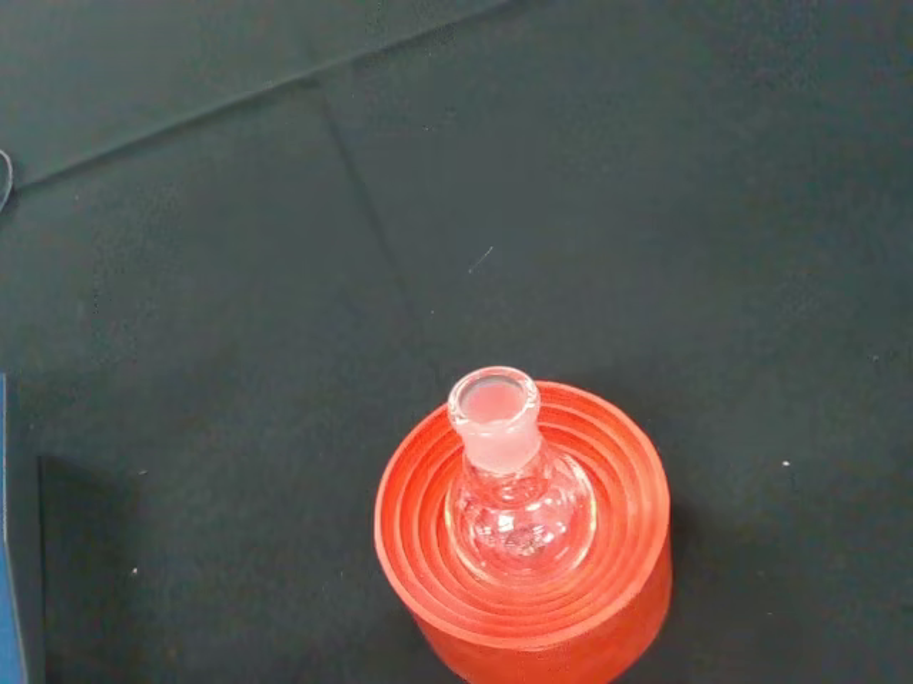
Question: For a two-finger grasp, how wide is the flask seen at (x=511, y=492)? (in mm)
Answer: approx. 41 mm

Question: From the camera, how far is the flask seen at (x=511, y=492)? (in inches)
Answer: approx. 10.4 in

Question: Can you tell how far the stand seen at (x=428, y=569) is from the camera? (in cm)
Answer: approx. 28.1 cm

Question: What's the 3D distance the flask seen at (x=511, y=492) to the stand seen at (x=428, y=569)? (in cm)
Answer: approx. 4.1 cm

